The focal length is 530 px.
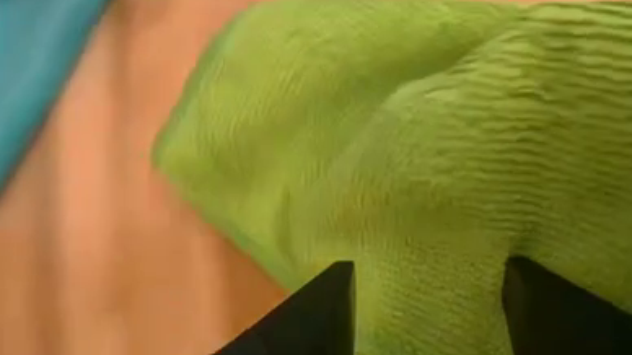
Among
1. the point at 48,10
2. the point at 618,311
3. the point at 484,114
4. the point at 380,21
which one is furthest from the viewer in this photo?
the point at 48,10

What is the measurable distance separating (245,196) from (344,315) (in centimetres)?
6.8

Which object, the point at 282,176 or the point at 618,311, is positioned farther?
the point at 282,176

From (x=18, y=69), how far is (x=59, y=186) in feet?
0.201

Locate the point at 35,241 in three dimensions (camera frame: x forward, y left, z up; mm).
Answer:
(229, 113, -26)

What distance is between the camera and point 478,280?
4.01 inches

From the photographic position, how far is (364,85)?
12.4 cm

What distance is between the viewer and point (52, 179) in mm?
227

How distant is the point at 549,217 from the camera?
0.297ft

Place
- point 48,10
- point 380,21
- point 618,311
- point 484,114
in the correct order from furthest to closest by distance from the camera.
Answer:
point 48,10 → point 380,21 → point 484,114 → point 618,311

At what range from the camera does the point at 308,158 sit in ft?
0.439

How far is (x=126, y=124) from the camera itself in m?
0.200

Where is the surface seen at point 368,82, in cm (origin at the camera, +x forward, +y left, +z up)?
(12.3, -1.3, 2.2)

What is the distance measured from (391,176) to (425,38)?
3.2 cm

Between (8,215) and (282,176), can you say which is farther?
(8,215)

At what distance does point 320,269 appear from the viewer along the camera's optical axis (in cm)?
12.6

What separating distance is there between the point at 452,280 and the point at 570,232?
0.027m

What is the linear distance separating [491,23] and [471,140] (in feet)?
0.083

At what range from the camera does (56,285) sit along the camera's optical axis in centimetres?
21.5

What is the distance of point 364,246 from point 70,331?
139 mm

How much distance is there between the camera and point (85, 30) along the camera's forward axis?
0.739ft

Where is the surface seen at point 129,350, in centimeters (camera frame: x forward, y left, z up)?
(18.2, 6.1, -5.8)
